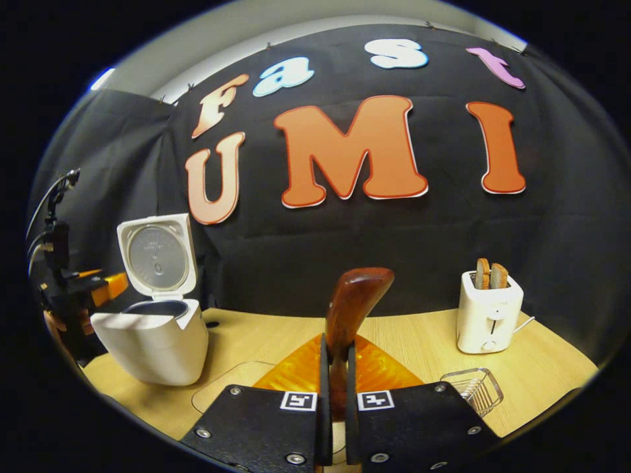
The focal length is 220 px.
Camera-wise, the spot at pixel column 500, row 278 or the spot at pixel column 396, row 139, which is closer?
The spot at pixel column 500, row 278, by the look of it.

Compute the depth of the spot at pixel column 444, row 269 in camera coordinates.
Roughly 48.8 centimeters.

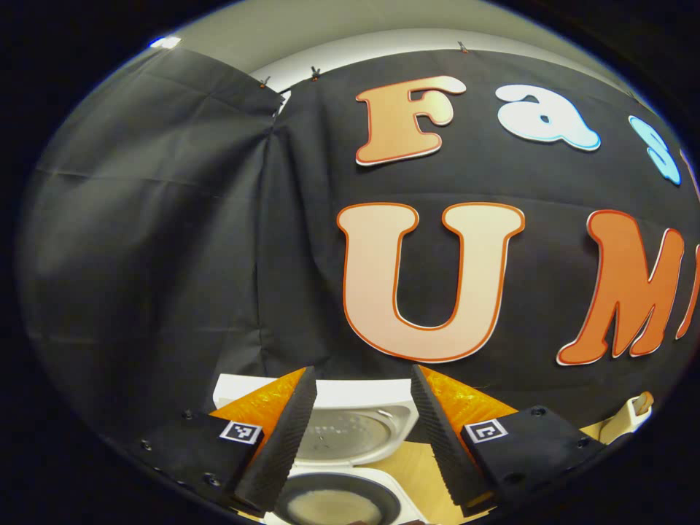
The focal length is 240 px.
Camera-wise, the spot at pixel column 372, row 408 or the spot at pixel column 204, row 227, which is closer?
The spot at pixel column 372, row 408, by the look of it.

Compute the depth of the spot at pixel column 273, row 242 in camera coordinates.
Roughly 59.0 centimeters.

